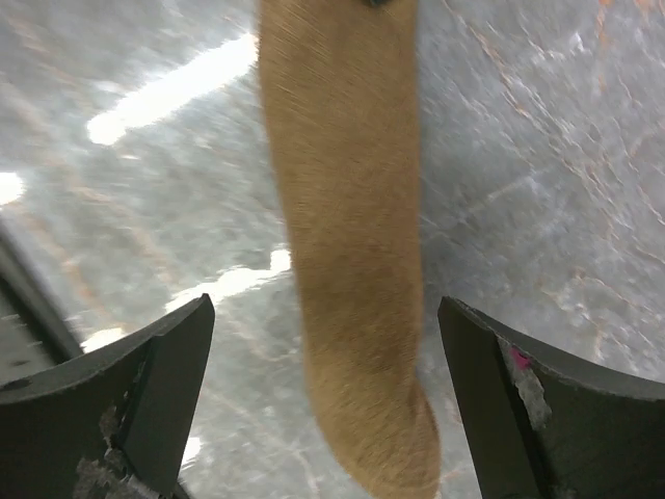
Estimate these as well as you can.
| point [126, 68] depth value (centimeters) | 18.1 |
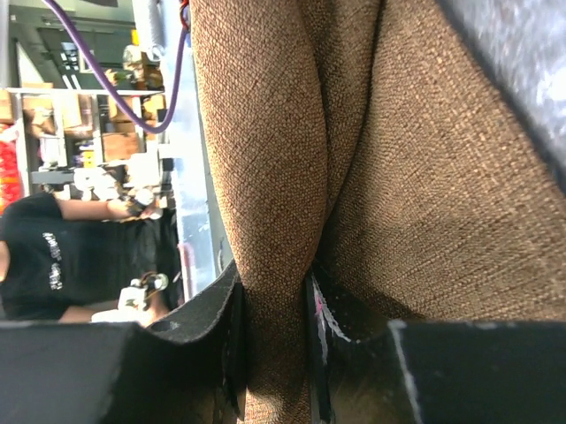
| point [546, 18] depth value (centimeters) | 5.7 |
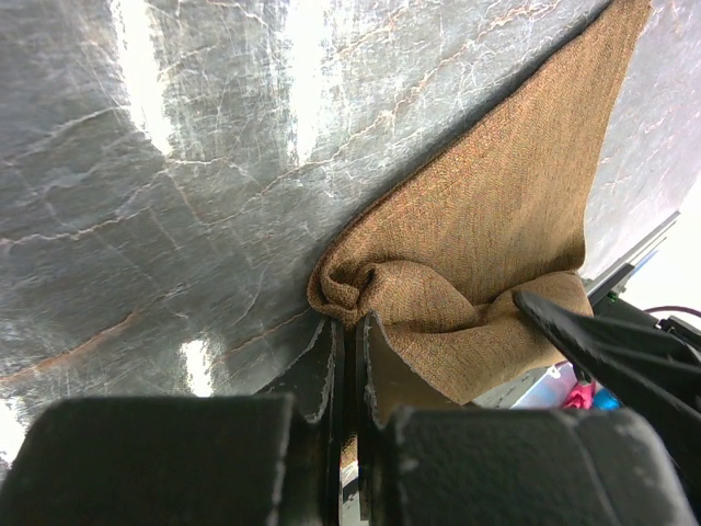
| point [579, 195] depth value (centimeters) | 25.7 |
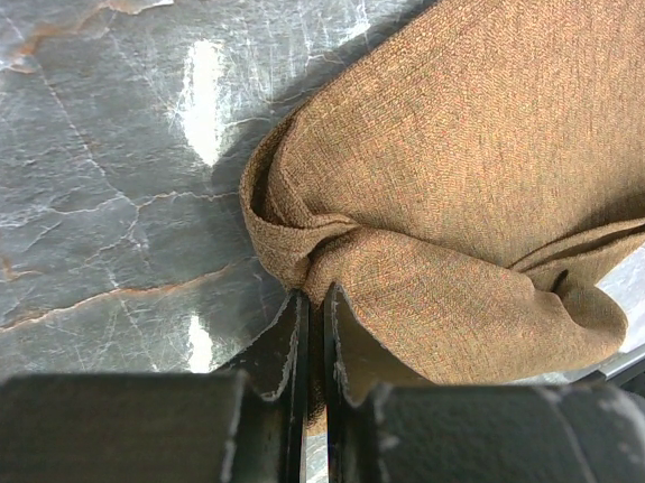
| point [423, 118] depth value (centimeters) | 14.7 |
